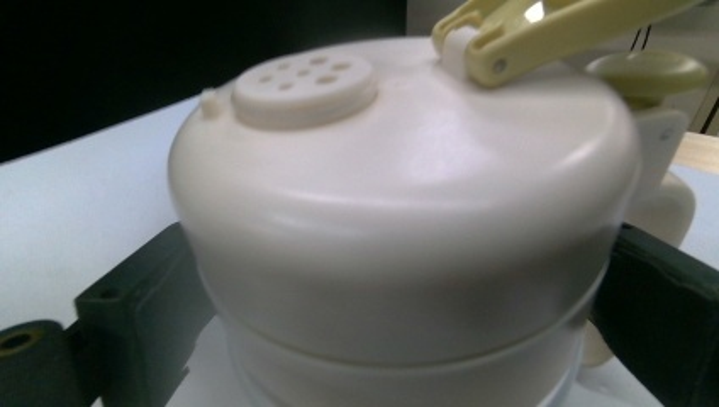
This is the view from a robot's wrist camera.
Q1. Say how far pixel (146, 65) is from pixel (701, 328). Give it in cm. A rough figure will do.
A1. About 73 centimetres apart.

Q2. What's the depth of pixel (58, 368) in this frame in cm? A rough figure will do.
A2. The depth is 5 centimetres.

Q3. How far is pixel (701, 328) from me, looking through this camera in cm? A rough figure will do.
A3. Close to 6 centimetres.

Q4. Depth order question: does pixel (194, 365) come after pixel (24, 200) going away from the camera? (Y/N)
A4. N

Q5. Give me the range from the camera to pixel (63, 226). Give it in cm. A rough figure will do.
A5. It's about 24 centimetres away.

